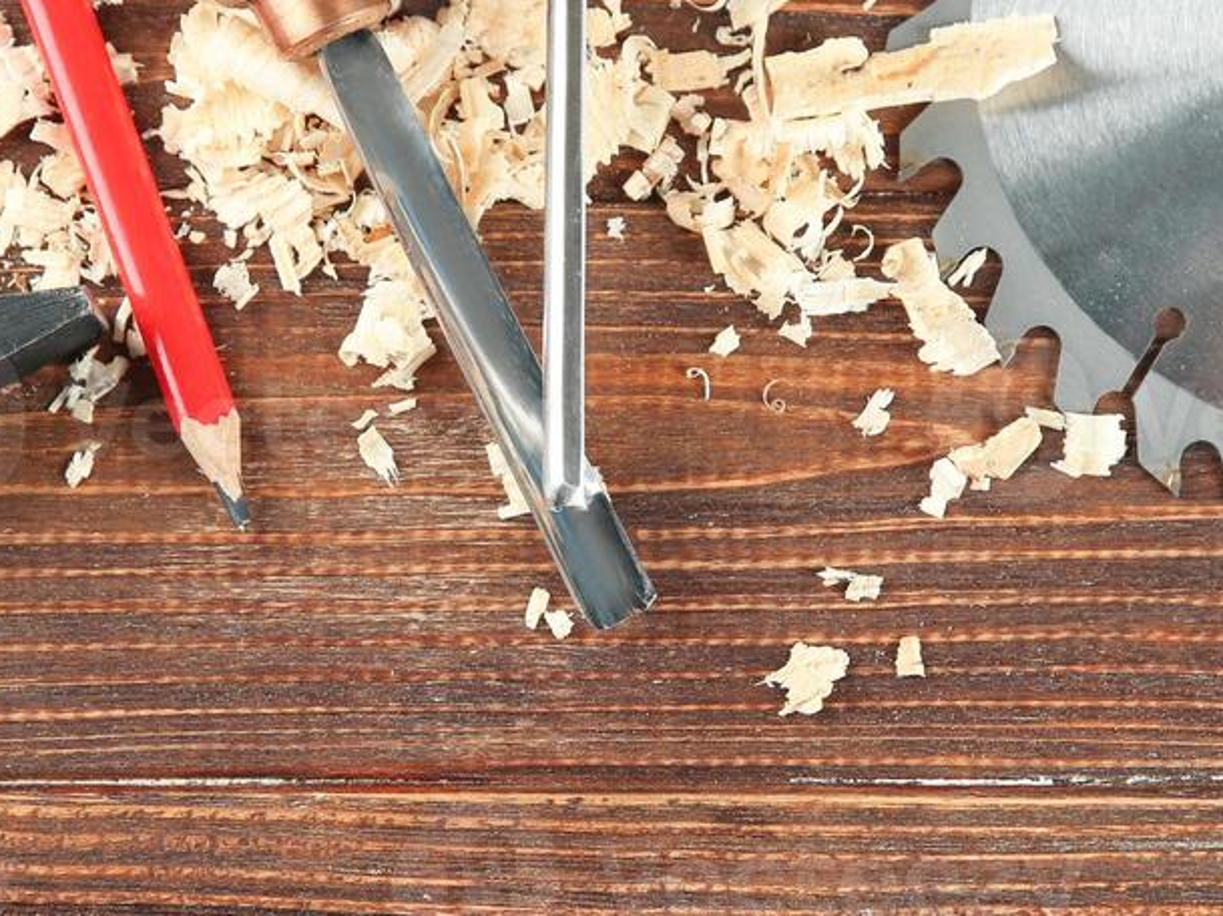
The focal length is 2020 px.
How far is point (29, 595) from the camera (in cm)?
33.1
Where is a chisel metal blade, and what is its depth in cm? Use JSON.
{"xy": [482, 330], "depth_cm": 30.8}
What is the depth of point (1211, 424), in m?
0.335
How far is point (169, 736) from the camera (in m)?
0.332
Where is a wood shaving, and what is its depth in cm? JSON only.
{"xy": [910, 69], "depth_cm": 33.1}
